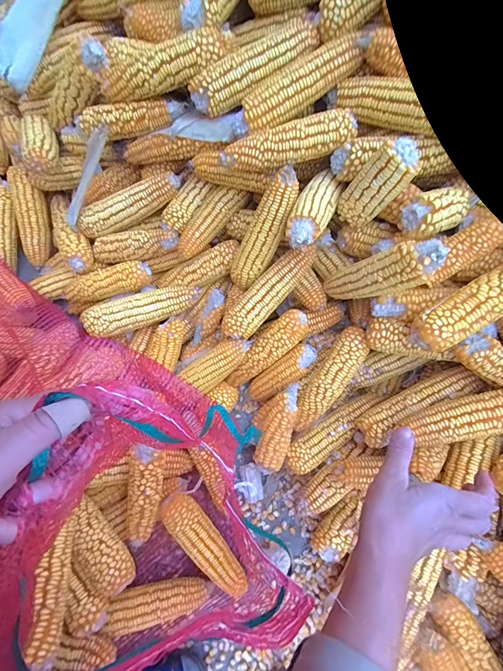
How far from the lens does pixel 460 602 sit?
38.3 centimetres

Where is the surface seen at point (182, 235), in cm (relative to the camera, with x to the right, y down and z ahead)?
(-10.5, -15.3, 48.7)

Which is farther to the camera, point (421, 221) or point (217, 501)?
point (217, 501)

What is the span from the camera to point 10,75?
431mm

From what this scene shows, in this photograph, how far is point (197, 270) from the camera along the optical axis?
0.511 meters

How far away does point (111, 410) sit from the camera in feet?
0.661

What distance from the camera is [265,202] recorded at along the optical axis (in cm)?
40.4

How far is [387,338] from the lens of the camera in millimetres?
409

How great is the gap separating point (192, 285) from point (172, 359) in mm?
123

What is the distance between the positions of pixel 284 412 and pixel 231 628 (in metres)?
0.246

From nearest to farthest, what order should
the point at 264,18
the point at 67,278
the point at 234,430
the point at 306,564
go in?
the point at 234,430 < the point at 264,18 < the point at 306,564 < the point at 67,278

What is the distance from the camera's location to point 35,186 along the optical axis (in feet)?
1.765

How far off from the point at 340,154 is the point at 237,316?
9.39 inches

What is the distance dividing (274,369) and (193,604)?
33.4 centimetres

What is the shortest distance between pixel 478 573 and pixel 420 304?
0.326 meters

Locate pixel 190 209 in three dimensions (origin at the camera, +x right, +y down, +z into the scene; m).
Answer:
(-0.094, -0.193, 0.491)

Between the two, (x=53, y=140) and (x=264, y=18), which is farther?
(x=53, y=140)

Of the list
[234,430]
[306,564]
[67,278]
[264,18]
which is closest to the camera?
[234,430]

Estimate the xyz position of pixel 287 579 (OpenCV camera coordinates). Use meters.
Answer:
(0.040, 0.276, 0.363)

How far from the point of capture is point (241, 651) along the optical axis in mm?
445

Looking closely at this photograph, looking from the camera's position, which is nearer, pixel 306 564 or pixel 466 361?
pixel 466 361

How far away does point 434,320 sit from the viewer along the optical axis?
0.344 meters

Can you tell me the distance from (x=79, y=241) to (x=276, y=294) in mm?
335
